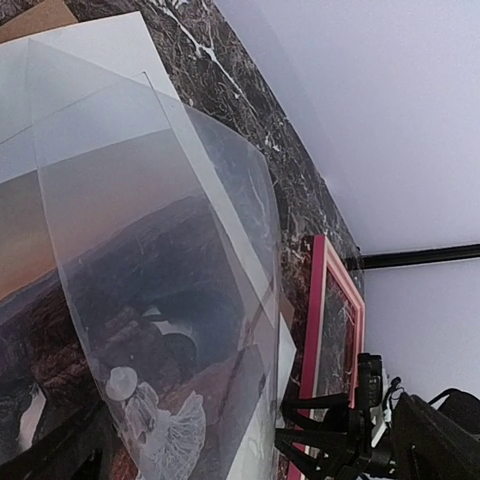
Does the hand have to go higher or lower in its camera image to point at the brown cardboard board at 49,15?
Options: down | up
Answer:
up
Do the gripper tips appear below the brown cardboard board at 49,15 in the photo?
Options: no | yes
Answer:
yes
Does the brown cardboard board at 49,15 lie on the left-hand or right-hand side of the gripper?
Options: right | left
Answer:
left
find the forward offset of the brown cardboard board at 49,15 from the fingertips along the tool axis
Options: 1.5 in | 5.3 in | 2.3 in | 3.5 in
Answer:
5.3 in
